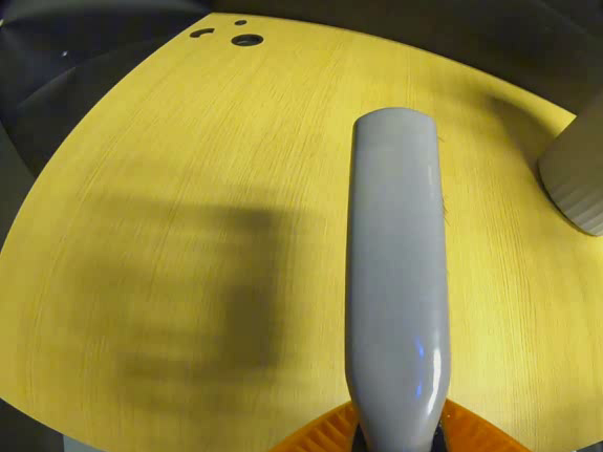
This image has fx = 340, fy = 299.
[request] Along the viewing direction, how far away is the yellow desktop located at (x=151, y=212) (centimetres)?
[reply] Its depth is about 31 centimetres.
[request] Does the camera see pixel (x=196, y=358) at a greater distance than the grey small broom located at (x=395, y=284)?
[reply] yes
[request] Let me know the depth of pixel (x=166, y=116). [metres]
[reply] I'd say 0.38 metres.
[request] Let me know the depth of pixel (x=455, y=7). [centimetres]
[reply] Pixel (x=455, y=7) sits about 41 centimetres away.
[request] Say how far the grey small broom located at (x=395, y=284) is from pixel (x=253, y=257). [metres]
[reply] Roughly 0.20 metres in a straight line.
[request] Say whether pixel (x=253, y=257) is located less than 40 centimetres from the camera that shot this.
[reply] yes
